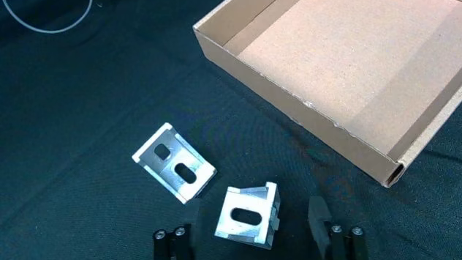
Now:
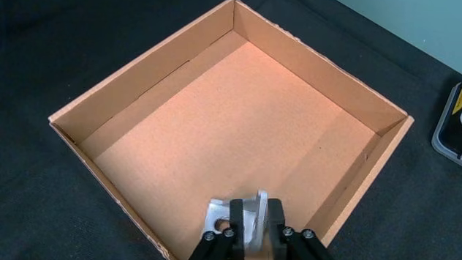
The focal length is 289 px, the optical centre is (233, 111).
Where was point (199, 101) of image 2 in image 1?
[309, 13]
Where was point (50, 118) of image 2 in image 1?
[194, 26]
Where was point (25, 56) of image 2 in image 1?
[157, 4]
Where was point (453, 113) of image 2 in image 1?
out of view
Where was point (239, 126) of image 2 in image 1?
[351, 27]
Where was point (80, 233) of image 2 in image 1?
[227, 116]
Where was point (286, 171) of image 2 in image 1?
[407, 57]
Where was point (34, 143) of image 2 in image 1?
[177, 59]
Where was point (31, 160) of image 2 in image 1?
[178, 71]
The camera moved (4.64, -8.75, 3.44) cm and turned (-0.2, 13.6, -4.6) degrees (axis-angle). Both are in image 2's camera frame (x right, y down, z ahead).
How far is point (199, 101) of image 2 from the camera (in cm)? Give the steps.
Same point in image 1: (309, 13)
Lens distortion: small
Without the rotation = (309, 13) rotated by (0.2, -13.6, 4.6) degrees = (246, 19)
Shift in y = 19 − 101 = -82 px
Pixels from centre = 19 − 111 = -92 px
Depth = (focal length × move down − pixels from centre × move ahead) / shift = (289 × (-8.75) − (-92) × 3.44) / (-82) = (-2528.75 − (-316.48)) / (-82) = -2212.27 / (-82) = 27.0 cm
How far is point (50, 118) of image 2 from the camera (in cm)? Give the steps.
Same point in image 1: (194, 26)
Lens distortion: small
Without the rotation = (194, 26) rotated by (0.2, -13.6, 4.6) degrees = (128, 14)
Shift in y = 14 − 118 = -104 px
Pixels from centre = 14 − 111 = -97 px
Depth = (focal length × move down − pixels from centre × move ahead) / shift = (289 × (-8.75) − (-97) × 3.44) / (-104) = (-2528.75 − (-333.68)) / (-104) = -2195.07 / (-104) = 21.1 cm
